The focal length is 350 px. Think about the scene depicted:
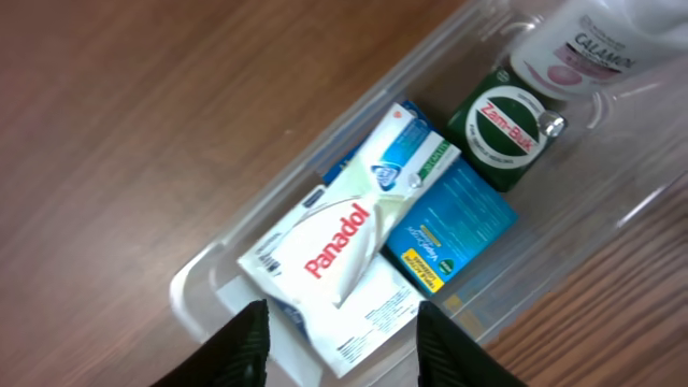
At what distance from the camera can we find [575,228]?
0.262 meters

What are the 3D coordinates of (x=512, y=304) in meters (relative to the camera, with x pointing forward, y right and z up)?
(0.267, 0.129, -0.085)

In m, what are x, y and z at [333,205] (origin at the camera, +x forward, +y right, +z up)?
(0.200, -0.006, -0.007)

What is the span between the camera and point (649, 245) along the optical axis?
0.259 metres

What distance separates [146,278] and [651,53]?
0.361 meters

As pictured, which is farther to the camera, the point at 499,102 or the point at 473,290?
the point at 473,290

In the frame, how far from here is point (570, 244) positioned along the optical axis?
26.3cm

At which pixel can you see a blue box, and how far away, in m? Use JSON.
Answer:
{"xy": [452, 232], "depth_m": 0.231}

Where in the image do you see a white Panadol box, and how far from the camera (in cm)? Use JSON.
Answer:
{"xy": [334, 253], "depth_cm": 19.6}

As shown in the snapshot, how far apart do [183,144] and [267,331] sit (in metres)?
0.231

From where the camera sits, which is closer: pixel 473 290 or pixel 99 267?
pixel 473 290

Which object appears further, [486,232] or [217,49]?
[217,49]

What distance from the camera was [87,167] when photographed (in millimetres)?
288

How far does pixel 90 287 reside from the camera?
11.42 inches

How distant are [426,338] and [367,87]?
222mm

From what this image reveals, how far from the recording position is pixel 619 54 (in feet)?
0.576

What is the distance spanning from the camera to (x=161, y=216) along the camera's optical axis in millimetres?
285

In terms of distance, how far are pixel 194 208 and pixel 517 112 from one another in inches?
9.84

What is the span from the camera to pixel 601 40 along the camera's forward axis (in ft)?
0.573
